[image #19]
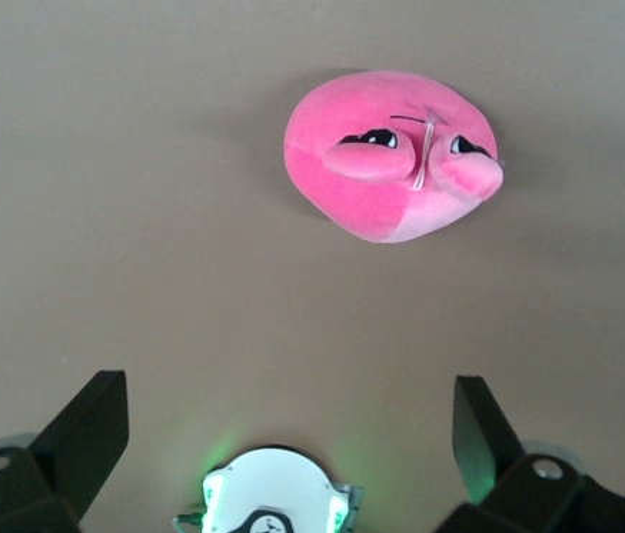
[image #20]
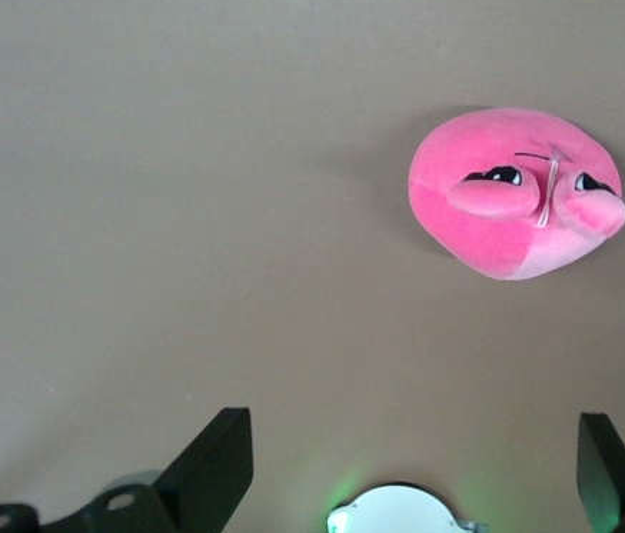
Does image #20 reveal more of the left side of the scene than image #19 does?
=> yes
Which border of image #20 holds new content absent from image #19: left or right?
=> left
